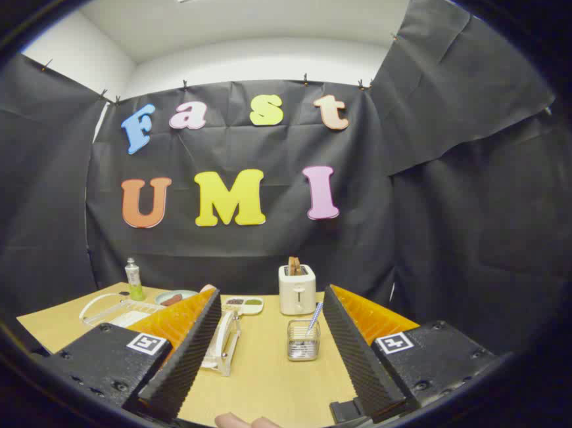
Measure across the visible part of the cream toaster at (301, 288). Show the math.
Real size ≈ 12.3 cm
Opposite edges: (278, 290), (315, 288)
Size in pixels = √((315 − 278)² + (290 − 288)²) = 37 px
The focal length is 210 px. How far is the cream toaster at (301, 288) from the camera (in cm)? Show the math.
Depth = focal length × real size / size in pixels = 210 × 12.3 / 37 = 69.8 cm
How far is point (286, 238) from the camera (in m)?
1.036
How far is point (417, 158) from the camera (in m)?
0.789
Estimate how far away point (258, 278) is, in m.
0.999
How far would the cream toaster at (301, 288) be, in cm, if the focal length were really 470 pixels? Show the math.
Depth = focal length × real size / size in pixels = 470 × 12.3 / 37 = 156.2 cm
